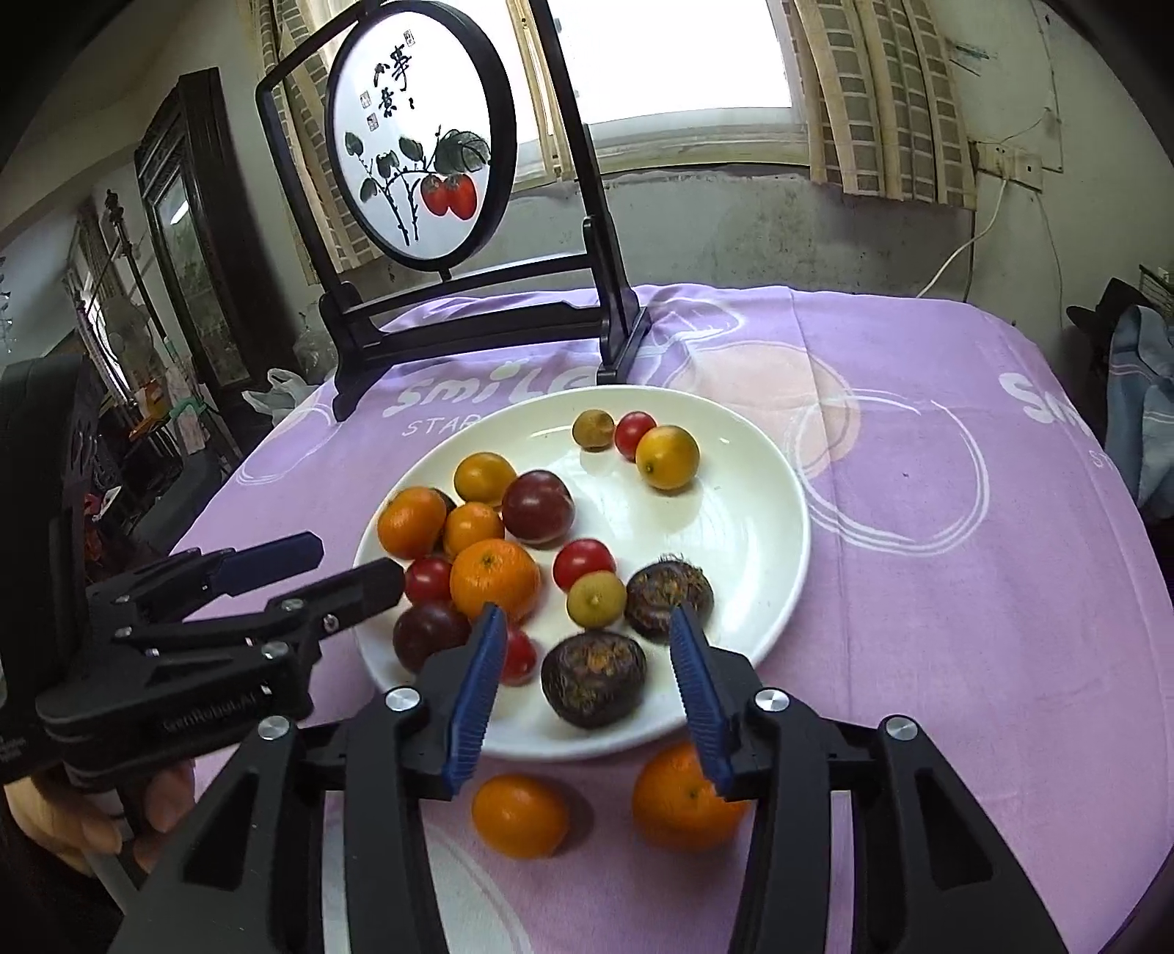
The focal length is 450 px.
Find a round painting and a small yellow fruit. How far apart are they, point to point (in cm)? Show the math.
Round painting: pixel (422, 130), depth ≈ 27.6 cm
Small yellow fruit: pixel (666, 452), depth ≈ 25.3 cm
Offset across the image ≈ 35.0 cm
Depth offset = 27.6 − 25.3 = 2.3 cm
Total distance = √(offset across the image² + depth offset²) = √(35.0² + 2.3²) = 35.1 cm
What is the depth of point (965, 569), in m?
0.178
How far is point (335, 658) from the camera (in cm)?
23.7
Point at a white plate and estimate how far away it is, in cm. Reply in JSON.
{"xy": [739, 525], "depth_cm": 23.9}
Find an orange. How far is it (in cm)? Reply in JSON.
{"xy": [679, 809], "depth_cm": 12.8}
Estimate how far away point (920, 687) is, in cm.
15.1
